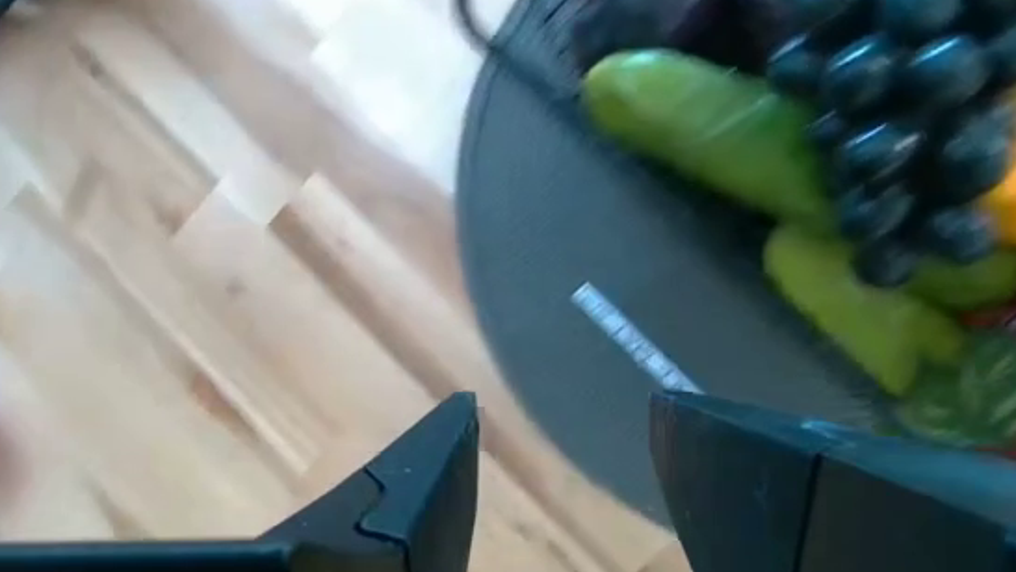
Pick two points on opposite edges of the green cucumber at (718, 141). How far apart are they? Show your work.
True span ≈ 3.5 cm
Edges: (700, 178), (750, 77)
Span in the image = √((750 - 700)² + (178 - 77)²) = 113 px
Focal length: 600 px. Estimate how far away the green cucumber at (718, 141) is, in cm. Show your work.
Depth = focal length · true span / span in the image = 600 · 3.5 / 113 = 18.6 cm
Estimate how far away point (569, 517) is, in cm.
31.9
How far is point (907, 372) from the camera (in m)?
0.217
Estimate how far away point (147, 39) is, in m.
0.351
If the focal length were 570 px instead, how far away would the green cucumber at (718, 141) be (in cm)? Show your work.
Depth = focal length · true span / span in the image = 570 · 3.5 / 113 = 17.7 cm
